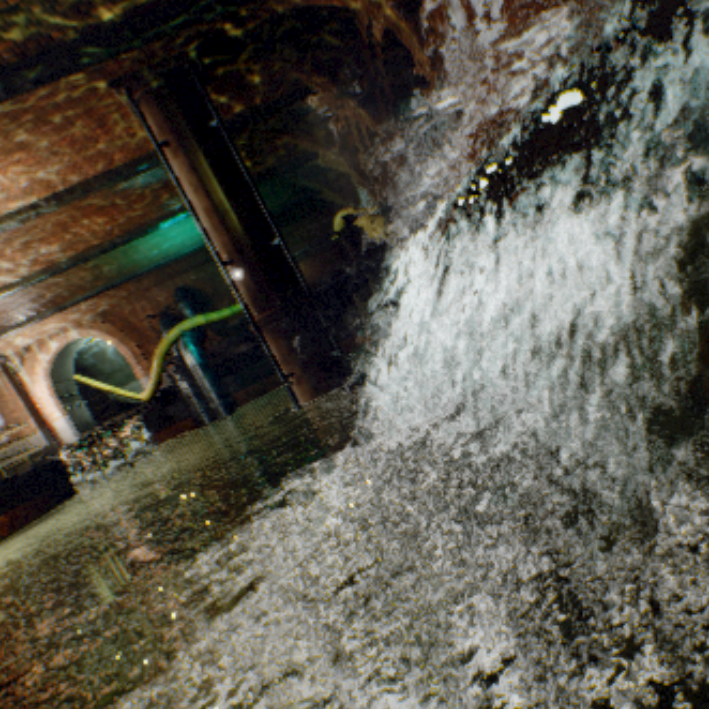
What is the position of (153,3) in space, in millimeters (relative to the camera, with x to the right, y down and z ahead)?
(-2449, -4460, 9634)

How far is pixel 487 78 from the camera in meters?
8.76

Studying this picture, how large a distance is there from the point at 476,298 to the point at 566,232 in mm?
1062

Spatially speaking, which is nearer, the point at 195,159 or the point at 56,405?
the point at 195,159

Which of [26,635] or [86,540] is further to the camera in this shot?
[86,540]

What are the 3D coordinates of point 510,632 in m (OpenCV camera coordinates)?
(2.03, 3.60, 8.45)

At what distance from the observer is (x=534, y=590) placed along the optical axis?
8.63 meters

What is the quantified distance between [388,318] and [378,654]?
5.41 m

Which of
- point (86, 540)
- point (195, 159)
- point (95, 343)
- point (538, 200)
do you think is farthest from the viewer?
point (95, 343)

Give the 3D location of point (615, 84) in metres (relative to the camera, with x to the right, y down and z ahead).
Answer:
(1.95, -1.99, 4.91)

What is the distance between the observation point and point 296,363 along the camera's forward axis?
40.8ft

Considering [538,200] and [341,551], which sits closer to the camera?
[538,200]

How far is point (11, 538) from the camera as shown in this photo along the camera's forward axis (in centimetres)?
1788

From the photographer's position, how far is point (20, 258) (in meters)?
18.6

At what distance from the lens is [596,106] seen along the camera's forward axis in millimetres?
6270

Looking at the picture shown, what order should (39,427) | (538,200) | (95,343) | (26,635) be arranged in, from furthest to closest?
(95,343)
(39,427)
(26,635)
(538,200)

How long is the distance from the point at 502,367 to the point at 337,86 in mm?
10654

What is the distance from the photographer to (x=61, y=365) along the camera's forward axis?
1301 inches

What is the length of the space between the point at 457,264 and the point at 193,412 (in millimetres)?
23154

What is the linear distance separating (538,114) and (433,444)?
9.26 m

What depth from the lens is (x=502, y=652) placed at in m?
8.25

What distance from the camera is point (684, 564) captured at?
145 inches

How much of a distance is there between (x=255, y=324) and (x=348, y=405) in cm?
211
